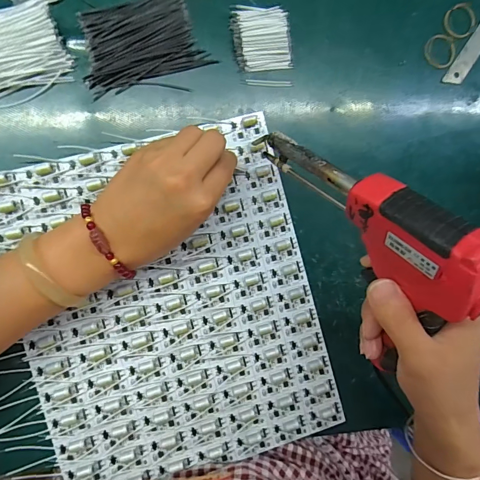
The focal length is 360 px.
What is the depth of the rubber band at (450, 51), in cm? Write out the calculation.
Opposite edges: (441, 33), (441, 69)
True size ≈ 3.4 cm
Size in pixels = 69 - 33 = 36 px
Depth = focal length * true size / size in pixels = 360 * 3.4 / 36 = 34.0 cm
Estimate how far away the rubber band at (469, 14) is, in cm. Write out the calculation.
Opposite edges: (459, 3), (459, 38)
True size ≈ 3.4 cm
Size in pixels = 38 - 3 = 35 px
Depth = focal length * true size / size in pixels = 360 * 3.4 / 35 = 35.0 cm
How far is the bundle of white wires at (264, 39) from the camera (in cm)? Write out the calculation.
Opposite edges: (259, 7), (259, 72)
True size ≈ 5.7 cm
Size in pixels = 72 - 7 = 65 px
Depth = focal length * true size / size in pixels = 360 * 5.7 / 65 = 31.6 cm
